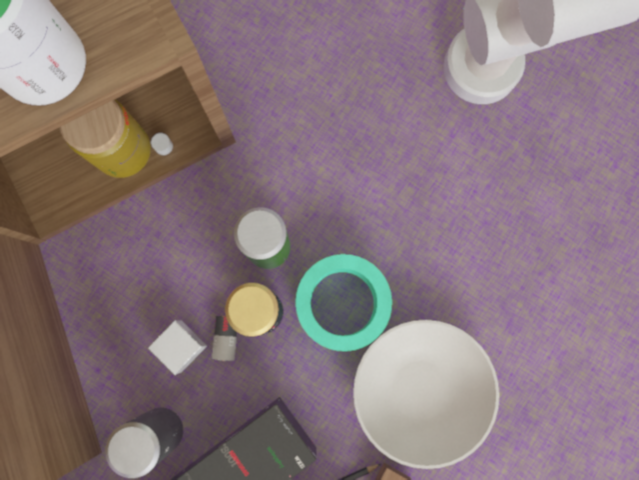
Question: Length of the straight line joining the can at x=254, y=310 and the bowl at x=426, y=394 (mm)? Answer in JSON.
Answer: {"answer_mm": 250}

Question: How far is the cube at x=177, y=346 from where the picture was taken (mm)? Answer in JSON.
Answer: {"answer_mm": 783}

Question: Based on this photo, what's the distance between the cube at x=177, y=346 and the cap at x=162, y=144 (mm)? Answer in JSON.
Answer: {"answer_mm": 235}

